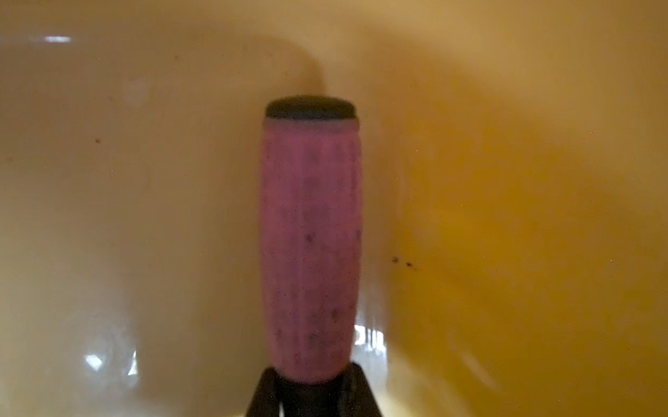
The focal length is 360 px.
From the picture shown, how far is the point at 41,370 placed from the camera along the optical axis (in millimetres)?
80

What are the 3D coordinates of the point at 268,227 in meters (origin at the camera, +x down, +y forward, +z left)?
(0.003, 0.073, 0.014)

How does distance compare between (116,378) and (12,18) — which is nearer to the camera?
(12,18)

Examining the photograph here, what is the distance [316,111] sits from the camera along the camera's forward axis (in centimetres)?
6.6

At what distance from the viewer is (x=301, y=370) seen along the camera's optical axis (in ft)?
0.254

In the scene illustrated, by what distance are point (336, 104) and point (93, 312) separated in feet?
0.227

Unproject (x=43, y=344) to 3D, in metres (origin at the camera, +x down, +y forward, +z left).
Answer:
(0.028, 0.078, 0.065)

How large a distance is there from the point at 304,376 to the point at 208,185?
1.71 inches

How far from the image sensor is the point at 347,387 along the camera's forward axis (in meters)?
0.085

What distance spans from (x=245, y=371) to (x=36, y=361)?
0.153ft

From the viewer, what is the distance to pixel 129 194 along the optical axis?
0.243 feet

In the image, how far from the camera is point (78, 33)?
6.2cm

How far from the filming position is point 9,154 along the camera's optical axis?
66 mm

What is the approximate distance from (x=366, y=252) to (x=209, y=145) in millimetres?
44

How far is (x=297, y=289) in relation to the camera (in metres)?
0.073

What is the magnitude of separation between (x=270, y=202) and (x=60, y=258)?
0.156ft

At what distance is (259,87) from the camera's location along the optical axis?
0.073m

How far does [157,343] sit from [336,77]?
0.232 feet

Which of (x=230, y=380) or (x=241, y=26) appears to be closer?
(x=241, y=26)

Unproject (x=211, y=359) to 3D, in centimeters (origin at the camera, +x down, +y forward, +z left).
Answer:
(3.4, 8.9, 3.0)
